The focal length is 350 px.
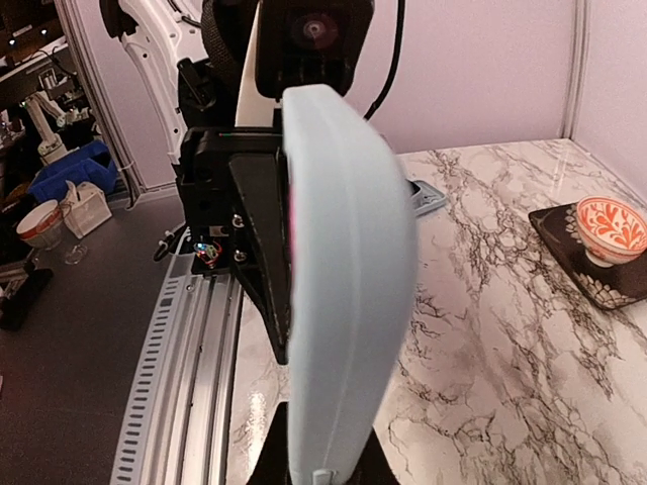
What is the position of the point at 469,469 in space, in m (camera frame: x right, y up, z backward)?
(0.132, -0.196, -0.234)

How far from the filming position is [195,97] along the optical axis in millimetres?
245

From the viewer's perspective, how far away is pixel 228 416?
0.31 m

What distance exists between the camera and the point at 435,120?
0.67 metres

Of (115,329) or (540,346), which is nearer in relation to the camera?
(540,346)

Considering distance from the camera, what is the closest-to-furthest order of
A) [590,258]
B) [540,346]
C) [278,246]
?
[278,246] → [540,346] → [590,258]

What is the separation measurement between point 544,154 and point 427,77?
29.0cm

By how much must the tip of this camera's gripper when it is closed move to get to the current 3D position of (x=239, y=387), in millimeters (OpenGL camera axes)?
(-80, -101, -242)

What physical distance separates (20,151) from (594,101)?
3.76 metres

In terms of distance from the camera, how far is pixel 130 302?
46.1 centimetres

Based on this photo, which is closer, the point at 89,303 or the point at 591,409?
the point at 591,409

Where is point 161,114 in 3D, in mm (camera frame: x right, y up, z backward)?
(-202, 165, -408)

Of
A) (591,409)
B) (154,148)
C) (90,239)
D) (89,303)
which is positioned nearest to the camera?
(591,409)

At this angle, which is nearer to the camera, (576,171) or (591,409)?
(591,409)

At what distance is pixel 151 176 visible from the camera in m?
0.71

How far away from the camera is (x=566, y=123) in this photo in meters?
0.65

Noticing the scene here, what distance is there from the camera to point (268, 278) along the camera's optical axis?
12.0 cm

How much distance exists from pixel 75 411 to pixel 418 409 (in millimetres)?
398

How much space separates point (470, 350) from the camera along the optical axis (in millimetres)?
325

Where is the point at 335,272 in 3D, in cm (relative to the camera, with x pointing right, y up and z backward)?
(0.2, -0.4, -4.0)

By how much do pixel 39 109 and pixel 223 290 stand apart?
1.12m

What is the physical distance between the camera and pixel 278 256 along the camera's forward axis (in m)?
0.12

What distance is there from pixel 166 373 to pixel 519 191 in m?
0.59

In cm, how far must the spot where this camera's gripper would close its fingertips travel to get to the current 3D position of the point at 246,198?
8.0

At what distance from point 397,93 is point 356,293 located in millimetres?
678

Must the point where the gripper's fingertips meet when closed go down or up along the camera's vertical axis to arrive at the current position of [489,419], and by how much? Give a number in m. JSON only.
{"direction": "down", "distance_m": 0.114}

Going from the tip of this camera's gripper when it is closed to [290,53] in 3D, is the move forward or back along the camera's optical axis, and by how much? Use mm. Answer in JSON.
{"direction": "forward", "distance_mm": 20}
